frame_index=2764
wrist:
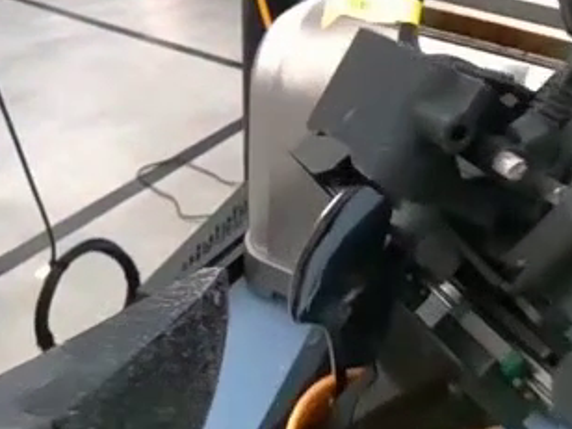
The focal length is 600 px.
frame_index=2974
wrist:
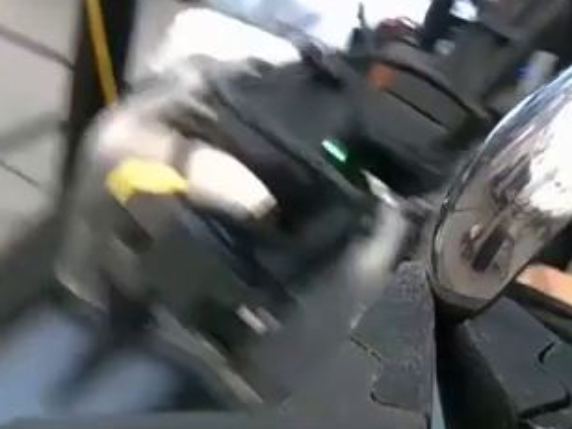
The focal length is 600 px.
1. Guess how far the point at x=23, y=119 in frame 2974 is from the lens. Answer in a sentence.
The depth of the point at x=23, y=119 in frame 2974 is 2.43 meters.
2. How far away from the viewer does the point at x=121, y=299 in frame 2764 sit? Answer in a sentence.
Looking through the camera, the point at x=121, y=299 in frame 2764 is about 1.54 meters away.
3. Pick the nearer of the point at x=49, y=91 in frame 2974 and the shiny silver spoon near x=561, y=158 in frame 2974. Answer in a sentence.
Of the point at x=49, y=91 in frame 2974 and the shiny silver spoon near x=561, y=158 in frame 2974, the one in front from the camera's view is the shiny silver spoon near x=561, y=158 in frame 2974.
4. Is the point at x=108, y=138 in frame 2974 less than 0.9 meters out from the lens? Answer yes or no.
Yes.
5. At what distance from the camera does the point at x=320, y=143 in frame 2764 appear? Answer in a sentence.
The point at x=320, y=143 in frame 2764 appears at a camera distance of 0.26 meters.
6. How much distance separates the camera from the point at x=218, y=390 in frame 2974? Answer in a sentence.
The range from the camera to the point at x=218, y=390 in frame 2974 is 0.50 meters.
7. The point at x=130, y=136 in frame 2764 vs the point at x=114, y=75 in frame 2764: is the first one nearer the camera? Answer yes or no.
Yes.
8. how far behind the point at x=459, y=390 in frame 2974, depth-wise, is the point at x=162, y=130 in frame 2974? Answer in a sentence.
The depth offset of the point at x=162, y=130 in frame 2974 relative to the point at x=459, y=390 in frame 2974 is 0.38 meters.
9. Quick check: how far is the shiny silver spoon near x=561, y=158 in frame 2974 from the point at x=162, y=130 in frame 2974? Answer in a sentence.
The point at x=162, y=130 in frame 2974 lies at a distance from the shiny silver spoon near x=561, y=158 in frame 2974 of about 0.40 meters.
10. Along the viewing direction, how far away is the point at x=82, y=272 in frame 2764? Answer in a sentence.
The z-distance from the camera to the point at x=82, y=272 in frame 2764 is 1.62 meters.
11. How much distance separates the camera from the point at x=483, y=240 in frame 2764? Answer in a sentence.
The point at x=483, y=240 in frame 2764 lies at roughly 0.17 meters from the camera.
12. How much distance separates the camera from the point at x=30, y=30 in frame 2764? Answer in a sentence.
The image puts the point at x=30, y=30 in frame 2764 at a depth of 3.26 meters.
